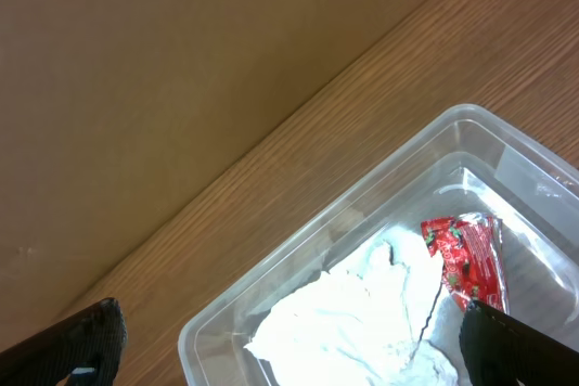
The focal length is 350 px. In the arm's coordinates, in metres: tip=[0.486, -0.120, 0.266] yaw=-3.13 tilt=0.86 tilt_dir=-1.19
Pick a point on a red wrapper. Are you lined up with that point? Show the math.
Red wrapper: pixel (463, 237)
Spot straight below the gripper: (401, 320)
Error right in the image ≈ 0.059 m
Error up in the image ≈ 0.069 m
Image right, in the arm's axes = (cos(yaw), sin(yaw)) = (cos(-3.13), sin(-3.13)) = (-1.000, -0.012)
Image up, in the arm's axes = (-sin(yaw), cos(yaw)) = (0.012, -1.000)
Move = error right × image right + error up × image up = 0.059 × (-1.000, -0.012) + 0.069 × (0.012, -1.000) = (-0.058, -0.070) m
New position = tip + move = (0.486, -0.120) + (-0.058, -0.070) = (0.428, -0.190) m
Length of the move = √((-0.058)² + (-0.070)²) = 0.091 m
Lined up (within 0.02 m)? 0.091 ≥ 0.02, so no
